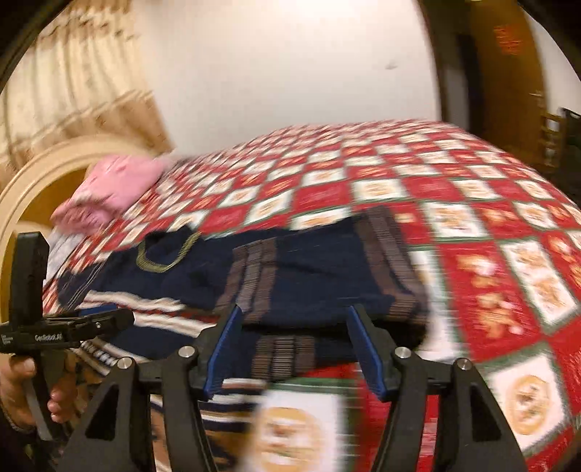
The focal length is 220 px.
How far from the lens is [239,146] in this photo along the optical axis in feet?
3.54

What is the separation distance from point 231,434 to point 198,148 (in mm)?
2070

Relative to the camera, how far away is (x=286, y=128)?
3.833 feet

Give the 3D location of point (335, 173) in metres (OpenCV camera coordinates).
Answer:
(0.085, -0.155, 0.424)

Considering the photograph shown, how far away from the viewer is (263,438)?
11.0 centimetres

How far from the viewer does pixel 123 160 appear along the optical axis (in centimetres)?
86.1

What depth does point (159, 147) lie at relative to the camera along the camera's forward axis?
1.39 m

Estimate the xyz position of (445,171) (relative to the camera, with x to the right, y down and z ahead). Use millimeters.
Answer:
(300, -155, 344)

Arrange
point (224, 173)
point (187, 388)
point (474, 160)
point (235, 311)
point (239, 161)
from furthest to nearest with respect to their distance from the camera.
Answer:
point (239, 161), point (224, 173), point (474, 160), point (235, 311), point (187, 388)

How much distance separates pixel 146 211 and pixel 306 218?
0.58 meters

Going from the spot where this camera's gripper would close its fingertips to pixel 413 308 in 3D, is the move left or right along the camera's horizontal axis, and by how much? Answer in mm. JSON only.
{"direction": "right", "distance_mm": 80}

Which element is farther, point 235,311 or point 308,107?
point 308,107

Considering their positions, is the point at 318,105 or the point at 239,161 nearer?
the point at 239,161

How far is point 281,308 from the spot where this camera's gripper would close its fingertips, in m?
0.06

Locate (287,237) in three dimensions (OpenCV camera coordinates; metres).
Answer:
(-0.007, -0.014, 0.255)

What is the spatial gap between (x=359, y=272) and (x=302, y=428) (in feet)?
0.44

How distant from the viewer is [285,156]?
647 mm

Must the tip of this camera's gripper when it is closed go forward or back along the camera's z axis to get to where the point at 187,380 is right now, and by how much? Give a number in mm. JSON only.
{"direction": "back", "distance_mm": 72}

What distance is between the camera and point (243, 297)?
0.21 m

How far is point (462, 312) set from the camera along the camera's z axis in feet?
0.48

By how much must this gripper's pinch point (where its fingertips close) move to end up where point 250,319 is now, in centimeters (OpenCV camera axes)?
(-3.7, 2.2, 4.9)

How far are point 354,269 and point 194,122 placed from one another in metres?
2.00

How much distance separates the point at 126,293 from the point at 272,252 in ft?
0.82

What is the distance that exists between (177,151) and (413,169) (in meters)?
1.94

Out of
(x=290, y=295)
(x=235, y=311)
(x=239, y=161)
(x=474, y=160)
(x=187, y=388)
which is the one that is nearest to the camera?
(x=187, y=388)

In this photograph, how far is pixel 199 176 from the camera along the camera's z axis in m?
0.75

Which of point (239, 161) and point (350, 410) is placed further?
point (239, 161)
